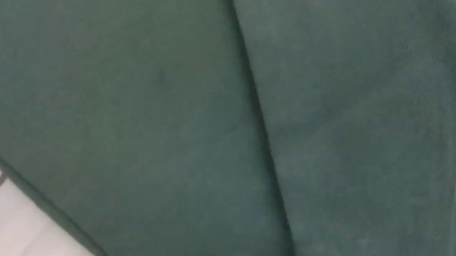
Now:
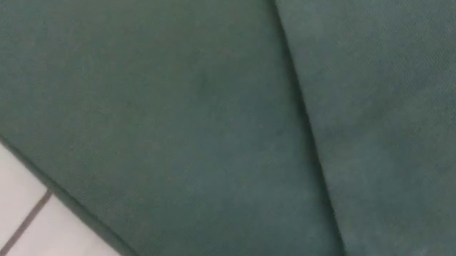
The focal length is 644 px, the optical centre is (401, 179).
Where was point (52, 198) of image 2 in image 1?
[7, 181]
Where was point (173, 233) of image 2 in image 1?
[126, 219]
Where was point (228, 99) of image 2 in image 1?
[185, 94]
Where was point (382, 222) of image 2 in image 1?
[328, 213]
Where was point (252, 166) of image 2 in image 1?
[206, 157]
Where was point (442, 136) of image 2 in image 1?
[386, 136]
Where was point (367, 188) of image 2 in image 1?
[315, 181]
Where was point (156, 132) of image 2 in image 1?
[113, 122]
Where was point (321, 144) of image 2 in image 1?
[273, 139]
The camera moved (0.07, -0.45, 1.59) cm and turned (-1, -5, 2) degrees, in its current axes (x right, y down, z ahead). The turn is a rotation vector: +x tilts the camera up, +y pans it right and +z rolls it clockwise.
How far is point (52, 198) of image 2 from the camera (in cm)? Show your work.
Match in image 1: (7, 181)
Lens distortion: small
With the camera's turn undone = (7, 181) rotated by (1, 5, -2) degrees = (81, 182)
Disparity in x = 81 − 52 = 29 px
Pixels from centre = 81 − 401 = -320 px
Depth = (focal length × move right − pixels from centre × move ahead) / disparity = (644 × 0.07 − (-320) × 1.59) / 29 = (45.08 − (-508.8)) / 29 = 553.88 / 29 = 19.1 cm
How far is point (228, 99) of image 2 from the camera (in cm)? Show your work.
Match in image 1: (185, 94)
Lens distortion: small
With the camera's turn undone = (185, 94) rotated by (1, 5, -2) degrees = (243, 91)
Disparity in x = 243 − 228 = 15 px
Pixels from centre = 243 − 401 = -158 px
Depth = (focal length × move right − pixels from centre × move ahead) / disparity = (644 × 0.07 − (-158) × 1.59) / 15 = (45.08 − (-251.22)) / 15 = 296.3 / 15 = 19.8 cm
